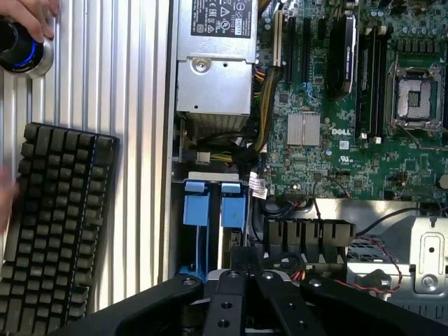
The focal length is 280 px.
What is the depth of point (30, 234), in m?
0.368
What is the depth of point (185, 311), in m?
0.096
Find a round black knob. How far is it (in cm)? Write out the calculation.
Position in the image: (21, 45)
Edges: (13, 73), (28, 33)
Span in pixels = sqrt((28 - 13)**2 + (73 - 33)**2) = 43 px
Real span ~ 5.9 cm
Depth = focal length * real span / span in pixels = 280 * 5.9 / 43 = 38.4 cm
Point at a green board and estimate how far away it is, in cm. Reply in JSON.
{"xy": [329, 150], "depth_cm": 37.6}
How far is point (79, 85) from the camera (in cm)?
40.0
